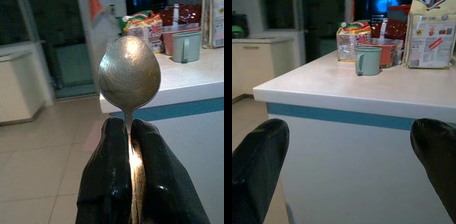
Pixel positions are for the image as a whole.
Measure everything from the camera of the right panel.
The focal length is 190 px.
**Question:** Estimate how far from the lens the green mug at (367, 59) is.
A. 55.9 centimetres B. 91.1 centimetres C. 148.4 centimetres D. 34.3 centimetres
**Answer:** A

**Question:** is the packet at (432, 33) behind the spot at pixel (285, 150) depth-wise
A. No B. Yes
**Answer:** B

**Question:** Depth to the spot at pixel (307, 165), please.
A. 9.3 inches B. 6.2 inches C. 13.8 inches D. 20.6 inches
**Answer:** D

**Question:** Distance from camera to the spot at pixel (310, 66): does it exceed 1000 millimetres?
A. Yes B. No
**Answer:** B

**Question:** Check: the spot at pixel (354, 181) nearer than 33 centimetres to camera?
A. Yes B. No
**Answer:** B

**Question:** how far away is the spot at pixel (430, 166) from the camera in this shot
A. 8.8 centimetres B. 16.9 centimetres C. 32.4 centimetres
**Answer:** A

